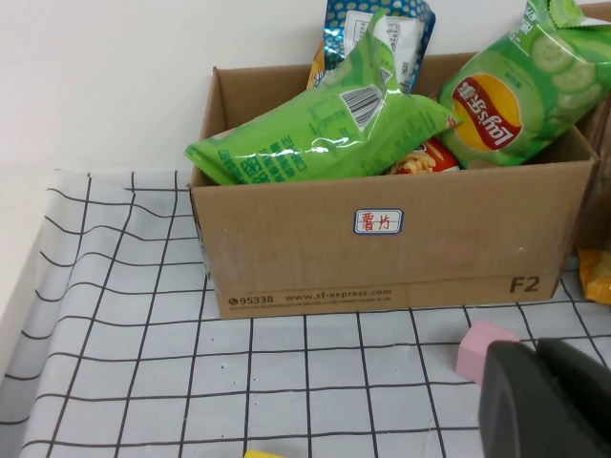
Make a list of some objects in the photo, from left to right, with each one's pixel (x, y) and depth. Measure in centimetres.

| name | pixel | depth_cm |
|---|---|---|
| orange snack bag | [318, 69] | 54.2 |
| green chip bag | [359, 122] | 43.7 |
| blue snack bag | [411, 23] | 52.2 |
| red snack bag | [431, 156] | 48.7 |
| pink block | [473, 349] | 44.9 |
| cardboard box | [496, 235] | 46.9 |
| green chip bag | [516, 96] | 45.1 |

